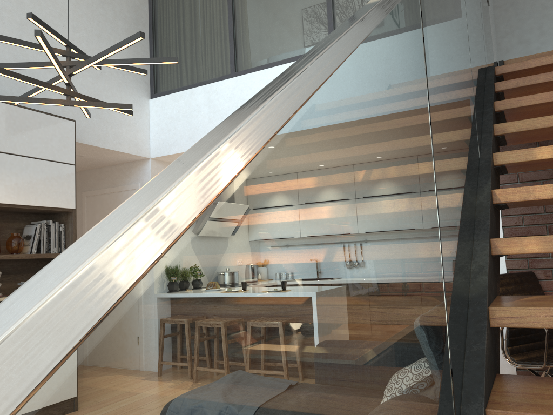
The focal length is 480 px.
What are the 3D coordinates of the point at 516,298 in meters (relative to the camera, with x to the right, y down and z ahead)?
(0.68, 0.26, 1.36)

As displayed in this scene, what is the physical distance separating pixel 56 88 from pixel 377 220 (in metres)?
2.16

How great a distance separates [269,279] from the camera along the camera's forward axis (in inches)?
13.1

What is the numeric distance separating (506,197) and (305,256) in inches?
58.7

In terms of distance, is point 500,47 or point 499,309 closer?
point 499,309

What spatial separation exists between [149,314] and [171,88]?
5.60 metres

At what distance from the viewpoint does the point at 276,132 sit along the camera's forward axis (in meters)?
0.35

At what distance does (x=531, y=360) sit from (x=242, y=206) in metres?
3.43

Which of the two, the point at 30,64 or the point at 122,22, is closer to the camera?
the point at 30,64

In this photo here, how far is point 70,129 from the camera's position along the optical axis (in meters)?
4.19

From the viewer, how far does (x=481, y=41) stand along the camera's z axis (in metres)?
2.69

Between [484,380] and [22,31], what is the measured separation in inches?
182

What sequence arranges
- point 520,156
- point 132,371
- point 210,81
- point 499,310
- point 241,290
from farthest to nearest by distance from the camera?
point 210,81 → point 520,156 → point 499,310 → point 241,290 → point 132,371

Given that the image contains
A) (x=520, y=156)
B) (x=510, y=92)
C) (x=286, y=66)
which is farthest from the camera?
(x=286, y=66)

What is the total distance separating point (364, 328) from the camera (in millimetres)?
498

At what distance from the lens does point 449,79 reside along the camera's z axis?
4.22 feet

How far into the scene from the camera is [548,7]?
7346 mm

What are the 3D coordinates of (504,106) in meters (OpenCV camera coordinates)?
(1.13, -0.50, 2.38)

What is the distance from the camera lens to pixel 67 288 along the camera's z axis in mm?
182

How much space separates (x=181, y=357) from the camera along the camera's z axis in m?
0.24

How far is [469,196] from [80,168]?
5385 mm

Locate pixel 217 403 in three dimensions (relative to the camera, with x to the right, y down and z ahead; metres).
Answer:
(-0.03, 0.11, 0.27)

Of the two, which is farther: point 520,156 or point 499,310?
point 520,156
